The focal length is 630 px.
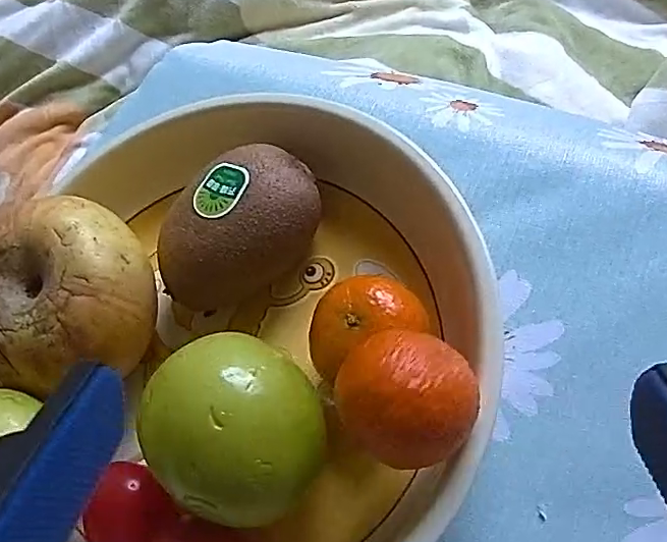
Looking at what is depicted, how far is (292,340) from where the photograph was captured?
21.6 cm

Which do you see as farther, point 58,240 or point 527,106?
point 527,106

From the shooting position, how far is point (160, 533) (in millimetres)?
172

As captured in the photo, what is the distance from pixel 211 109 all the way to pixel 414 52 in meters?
0.278

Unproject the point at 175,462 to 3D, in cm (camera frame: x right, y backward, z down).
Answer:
(-4.2, -15.9, 5.2)

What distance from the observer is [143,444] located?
0.168m

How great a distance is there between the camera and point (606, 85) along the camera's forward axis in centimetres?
42.1

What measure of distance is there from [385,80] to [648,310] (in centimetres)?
15.9

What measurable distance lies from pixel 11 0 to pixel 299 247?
2.316ft

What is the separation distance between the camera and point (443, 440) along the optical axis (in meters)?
0.151

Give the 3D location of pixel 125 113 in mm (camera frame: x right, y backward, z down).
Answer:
(-109, -304, -79)

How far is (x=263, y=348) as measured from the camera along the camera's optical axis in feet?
0.555

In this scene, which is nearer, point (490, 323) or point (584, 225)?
point (490, 323)

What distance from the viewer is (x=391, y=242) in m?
0.218

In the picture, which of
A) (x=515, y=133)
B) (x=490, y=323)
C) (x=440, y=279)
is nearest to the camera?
(x=490, y=323)

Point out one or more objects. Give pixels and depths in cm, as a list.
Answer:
- cream bowl (474,275): 17.6 cm
- wrinkled brown apple (56,295): 18.2 cm
- kiwi (239,234): 20.2 cm

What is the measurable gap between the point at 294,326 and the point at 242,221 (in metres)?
0.042

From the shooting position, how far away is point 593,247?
0.206 meters
